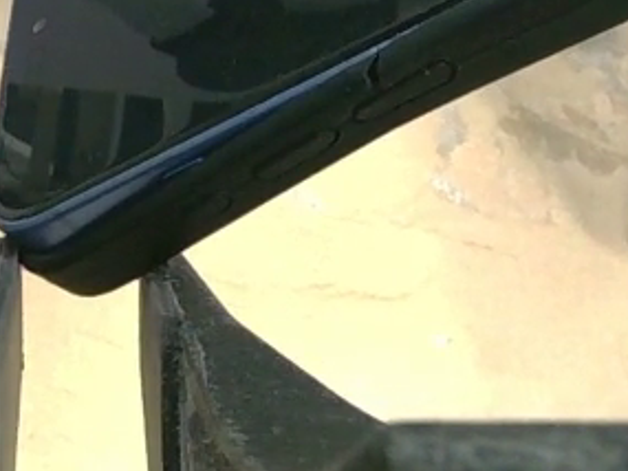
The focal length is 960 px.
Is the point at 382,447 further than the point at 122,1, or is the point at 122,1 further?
the point at 122,1

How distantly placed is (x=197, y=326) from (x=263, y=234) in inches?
12.65

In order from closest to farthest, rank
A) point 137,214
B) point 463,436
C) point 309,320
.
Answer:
point 463,436 < point 137,214 < point 309,320

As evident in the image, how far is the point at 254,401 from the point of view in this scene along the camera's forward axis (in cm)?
8.6

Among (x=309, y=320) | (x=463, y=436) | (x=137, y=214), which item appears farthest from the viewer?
(x=309, y=320)

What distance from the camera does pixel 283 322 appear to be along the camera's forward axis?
1.313 feet

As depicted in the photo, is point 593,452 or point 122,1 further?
point 122,1

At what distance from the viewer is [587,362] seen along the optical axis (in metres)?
0.42

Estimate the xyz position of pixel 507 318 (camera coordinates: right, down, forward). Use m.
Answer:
(0.077, 0.033, 0.428)

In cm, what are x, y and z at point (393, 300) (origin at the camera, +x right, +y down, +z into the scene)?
(3.0, 2.6, 42.0)

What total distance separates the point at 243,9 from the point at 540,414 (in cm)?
30.9

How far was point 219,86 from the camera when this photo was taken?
0.12 meters

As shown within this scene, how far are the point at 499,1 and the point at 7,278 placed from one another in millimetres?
68

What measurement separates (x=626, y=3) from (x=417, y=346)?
0.31 m

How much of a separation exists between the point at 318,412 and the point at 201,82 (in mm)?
51

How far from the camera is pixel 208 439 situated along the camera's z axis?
0.259 ft

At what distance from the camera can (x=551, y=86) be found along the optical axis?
0.54m

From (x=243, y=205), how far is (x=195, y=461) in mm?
38

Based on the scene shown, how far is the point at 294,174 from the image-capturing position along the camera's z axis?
0.376 feet

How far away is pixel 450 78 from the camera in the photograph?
10.6 centimetres

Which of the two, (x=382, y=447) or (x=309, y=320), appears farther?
(x=309, y=320)

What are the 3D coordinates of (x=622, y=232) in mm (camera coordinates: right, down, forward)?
(135, -3, 476)

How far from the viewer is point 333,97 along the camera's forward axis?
0.11m
